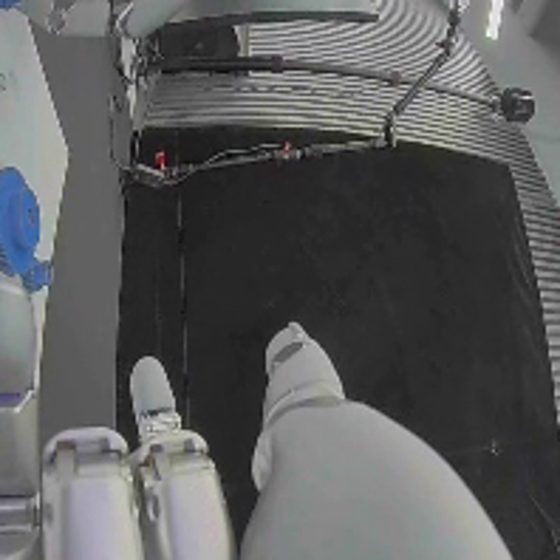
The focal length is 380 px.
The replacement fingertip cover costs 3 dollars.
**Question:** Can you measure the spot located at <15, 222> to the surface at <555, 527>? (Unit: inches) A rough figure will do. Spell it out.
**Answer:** Fifty inches

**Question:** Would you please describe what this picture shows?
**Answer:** A pale robotic hand with its fingers apart is seen over a dark, flat surface, with a ridged grey surface and a thin dark bar with small red parts beyond it, and a blue object at the left edge.

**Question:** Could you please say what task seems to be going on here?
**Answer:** The task isn't clear, as the robotic hand is simply open above a dark surface with nothing in its grasp.

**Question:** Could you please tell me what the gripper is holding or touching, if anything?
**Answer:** The gripper does not appear to be holding anything.

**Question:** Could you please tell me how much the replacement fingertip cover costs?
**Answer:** It costs 3 dollars.

